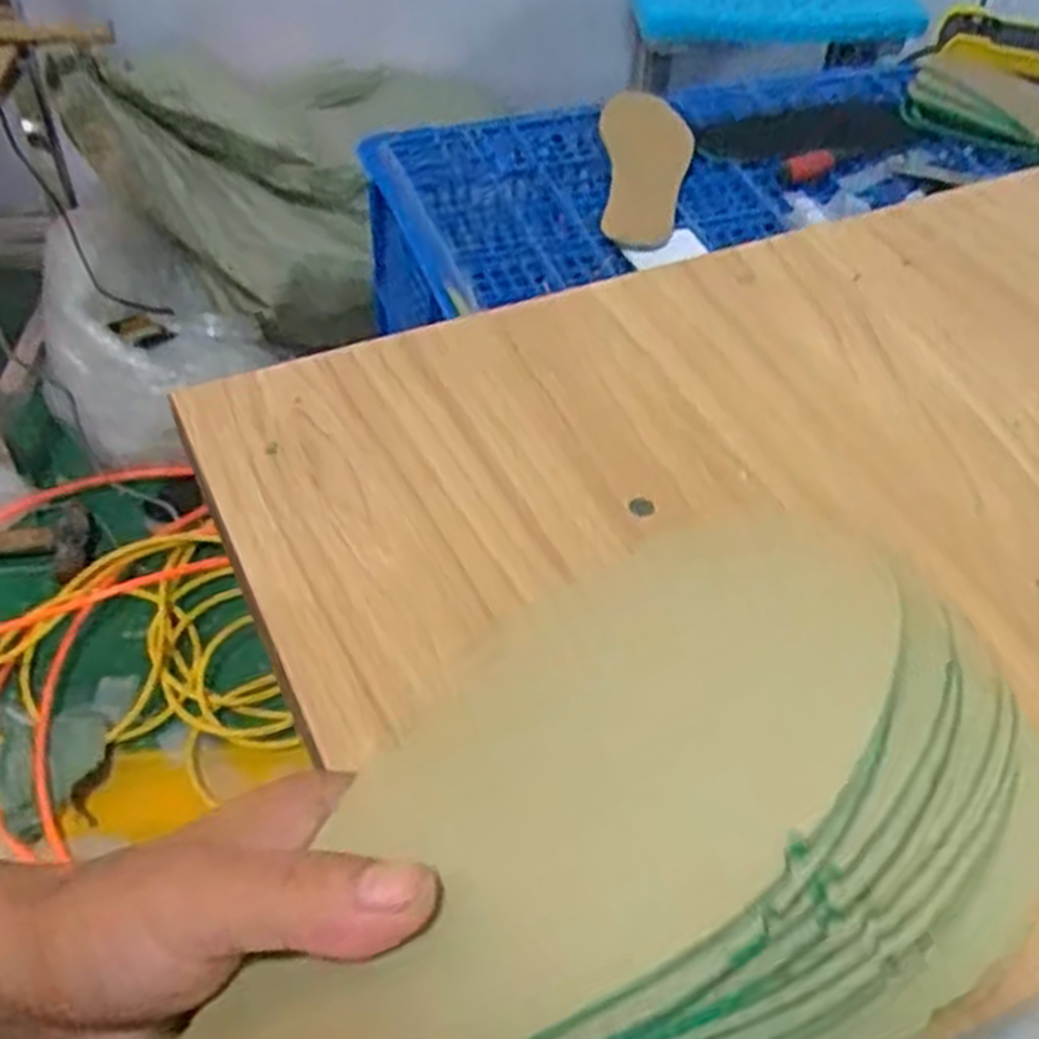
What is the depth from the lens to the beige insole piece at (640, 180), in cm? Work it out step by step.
Edges: (645, 91), (645, 251)
Physical size parallel to the image plane ≈ 16.7 cm
Size in pixels = 251 − 91 = 160 px
Focal length ≈ 1080 px
Distance from the camera = focal length × physical size ÷ size in pixels = 1080 × 16.7 ÷ 160 = 112.7 cm
